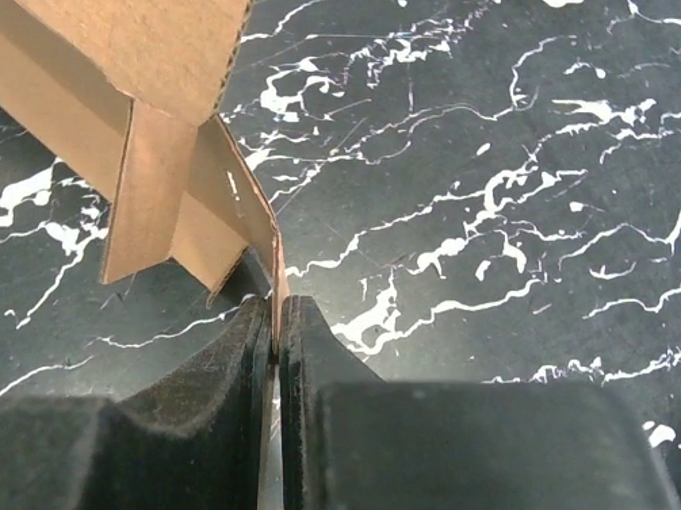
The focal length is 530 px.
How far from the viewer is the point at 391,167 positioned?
28.8 cm

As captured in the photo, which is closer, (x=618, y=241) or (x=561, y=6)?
(x=618, y=241)

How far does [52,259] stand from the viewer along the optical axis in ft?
0.812

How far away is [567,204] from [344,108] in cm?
13.4

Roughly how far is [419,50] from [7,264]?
24.8cm

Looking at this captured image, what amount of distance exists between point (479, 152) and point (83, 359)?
230mm

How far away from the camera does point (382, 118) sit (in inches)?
11.61

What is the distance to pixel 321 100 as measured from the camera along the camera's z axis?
292 millimetres

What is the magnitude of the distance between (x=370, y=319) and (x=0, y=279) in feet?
0.584

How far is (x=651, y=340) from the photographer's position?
11.24 inches

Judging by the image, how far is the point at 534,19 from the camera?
0.329 meters

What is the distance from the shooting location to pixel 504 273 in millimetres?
282

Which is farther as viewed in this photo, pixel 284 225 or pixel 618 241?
pixel 618 241

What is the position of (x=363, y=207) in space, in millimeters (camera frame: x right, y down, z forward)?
(12, -25, 279)

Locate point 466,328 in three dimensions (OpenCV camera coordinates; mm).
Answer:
(63, 37, 271)

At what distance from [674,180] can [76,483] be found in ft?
1.165

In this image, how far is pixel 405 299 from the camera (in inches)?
10.64

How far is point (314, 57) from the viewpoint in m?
0.298

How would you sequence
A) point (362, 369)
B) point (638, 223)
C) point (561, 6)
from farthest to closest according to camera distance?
point (561, 6)
point (638, 223)
point (362, 369)

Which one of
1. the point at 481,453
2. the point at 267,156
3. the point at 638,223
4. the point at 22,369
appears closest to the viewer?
the point at 481,453

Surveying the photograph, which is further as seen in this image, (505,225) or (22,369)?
(505,225)

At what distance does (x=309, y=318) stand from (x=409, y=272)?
15.9 centimetres

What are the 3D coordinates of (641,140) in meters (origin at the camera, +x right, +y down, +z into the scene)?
(0.175, -0.067, 0.318)
